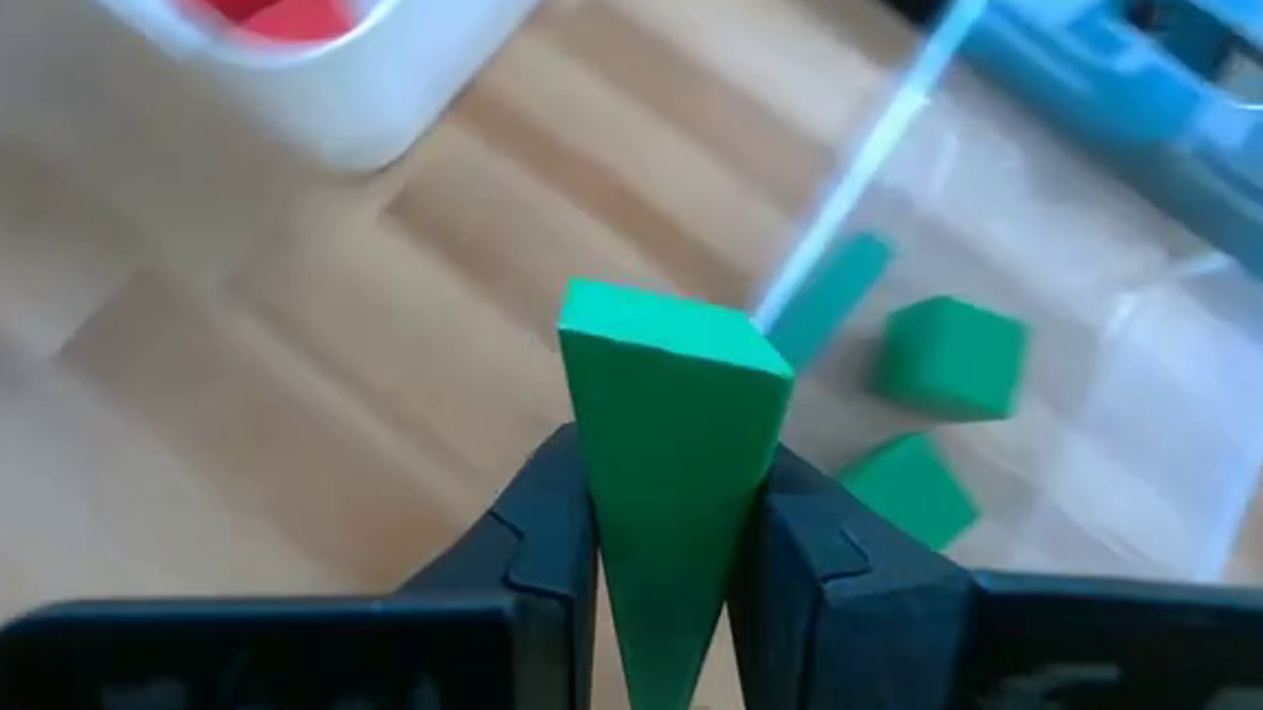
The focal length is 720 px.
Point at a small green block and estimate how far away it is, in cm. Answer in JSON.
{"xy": [900, 479], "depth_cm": 20.5}
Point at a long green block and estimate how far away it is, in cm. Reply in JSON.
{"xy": [825, 300], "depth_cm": 21.8}
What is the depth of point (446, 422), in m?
0.222
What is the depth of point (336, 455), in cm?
21.5
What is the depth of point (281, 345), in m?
0.220
